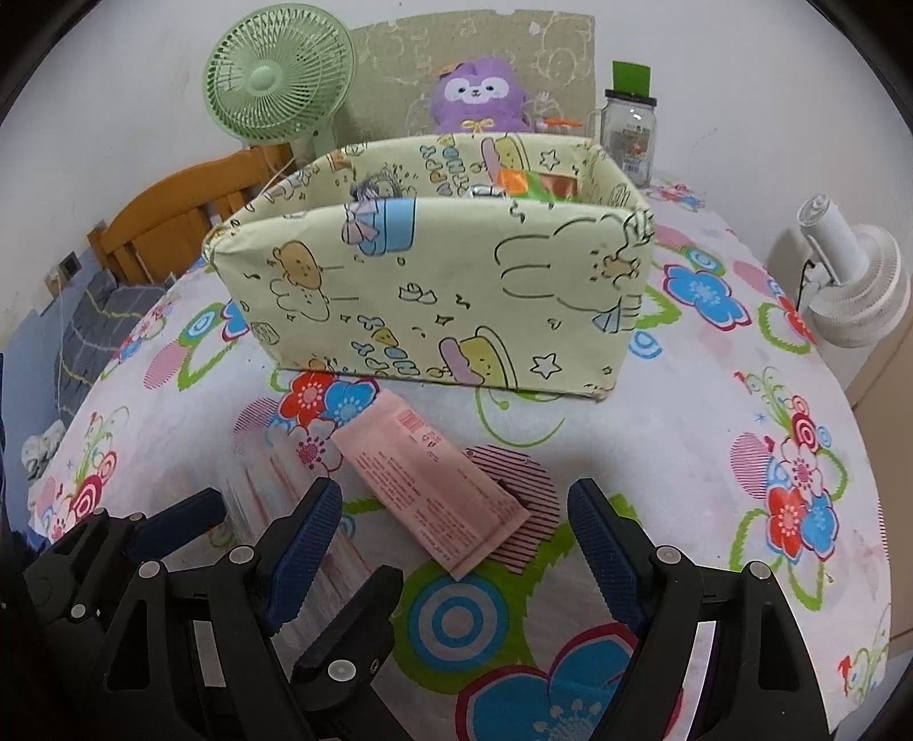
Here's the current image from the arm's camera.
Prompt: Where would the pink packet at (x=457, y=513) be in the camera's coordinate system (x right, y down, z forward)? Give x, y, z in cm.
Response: 0.2, 4.8, 13.1

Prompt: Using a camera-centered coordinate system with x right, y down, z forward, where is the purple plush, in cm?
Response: 3.6, -39.7, 35.5

